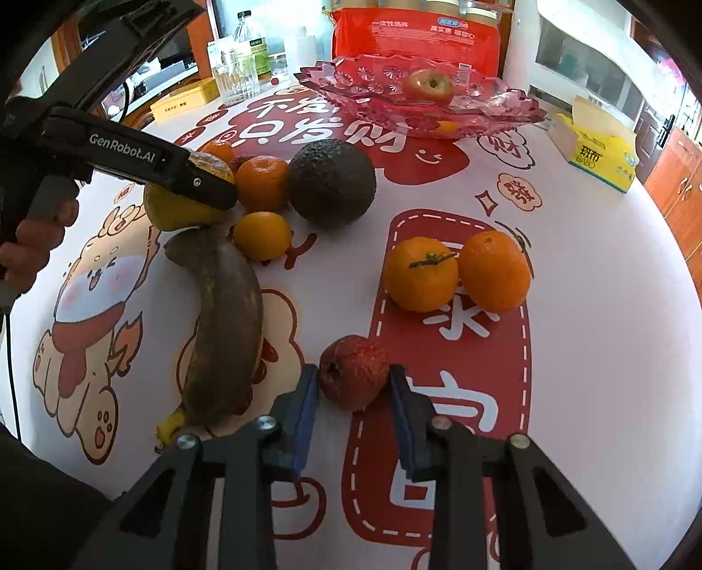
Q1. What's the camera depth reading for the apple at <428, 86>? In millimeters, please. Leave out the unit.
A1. 232

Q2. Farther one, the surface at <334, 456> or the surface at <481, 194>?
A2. surface at <481, 194>

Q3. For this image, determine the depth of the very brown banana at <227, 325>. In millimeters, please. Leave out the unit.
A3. 115

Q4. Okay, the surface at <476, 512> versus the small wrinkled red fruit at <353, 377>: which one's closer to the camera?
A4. surface at <476, 512>

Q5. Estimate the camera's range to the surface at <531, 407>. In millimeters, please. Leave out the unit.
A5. 115

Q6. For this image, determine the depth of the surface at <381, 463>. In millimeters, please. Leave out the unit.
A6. 109

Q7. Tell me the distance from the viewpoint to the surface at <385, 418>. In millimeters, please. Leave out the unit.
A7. 119

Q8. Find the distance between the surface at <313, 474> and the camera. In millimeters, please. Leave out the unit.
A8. 107

